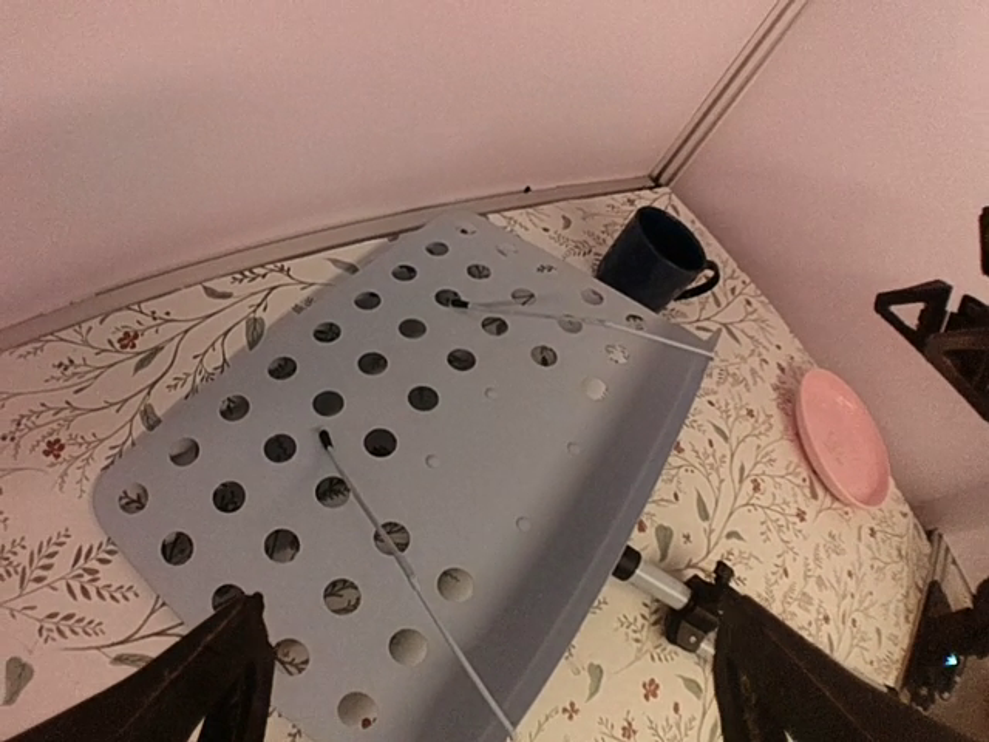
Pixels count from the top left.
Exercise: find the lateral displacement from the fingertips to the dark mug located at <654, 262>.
It comes to 151 mm to the right.
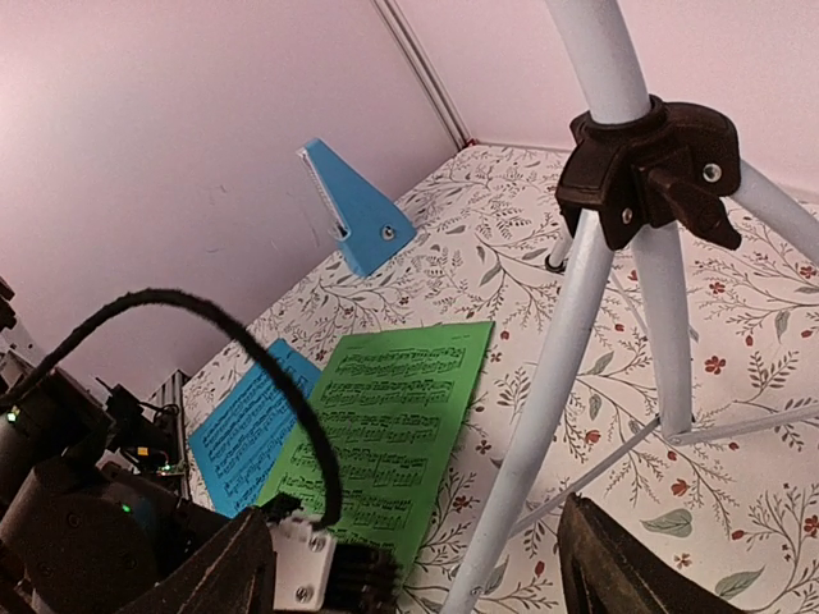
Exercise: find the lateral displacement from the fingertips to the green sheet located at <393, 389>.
It comes to 18 mm to the left.
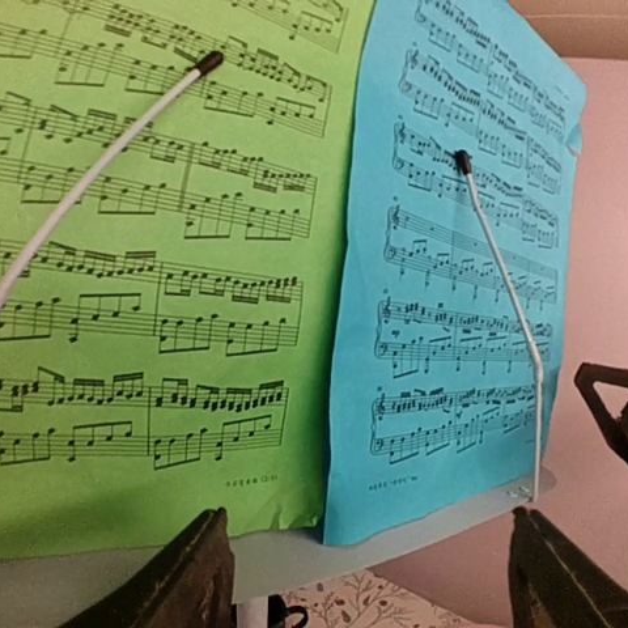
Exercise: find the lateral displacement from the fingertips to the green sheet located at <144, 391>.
It comes to 71 mm to the left.
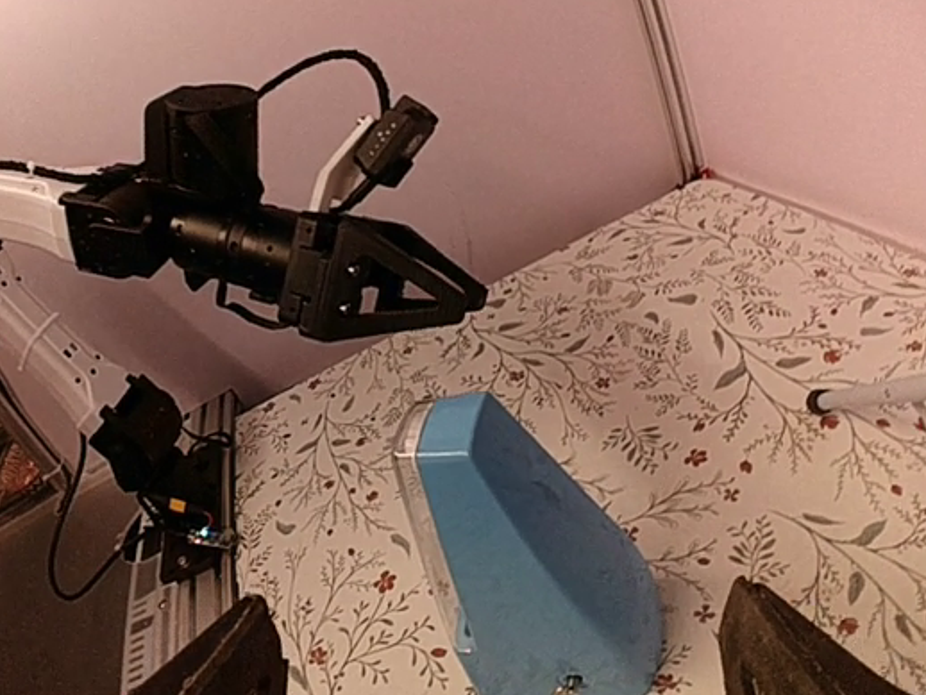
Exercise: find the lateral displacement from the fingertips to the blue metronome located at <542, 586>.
It comes to 20 mm to the right.
